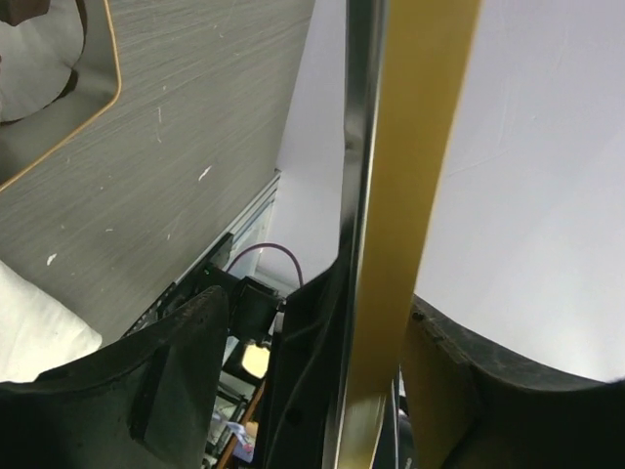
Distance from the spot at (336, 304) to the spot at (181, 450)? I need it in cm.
About 9.0 cm apart.

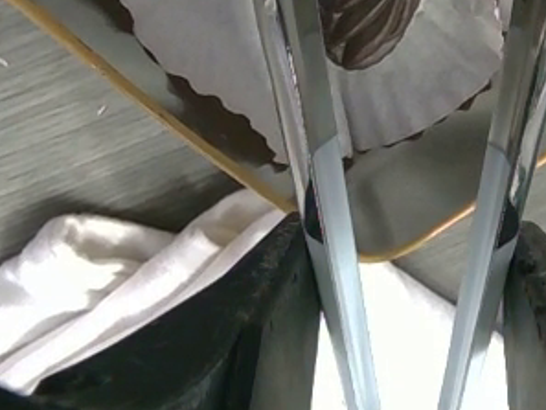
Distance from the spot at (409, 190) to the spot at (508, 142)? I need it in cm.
About 7.7 cm apart.

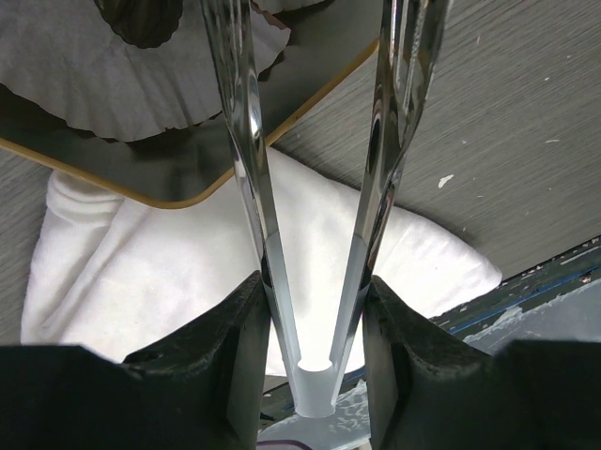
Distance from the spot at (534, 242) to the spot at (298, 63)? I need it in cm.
About 29.0 cm apart.

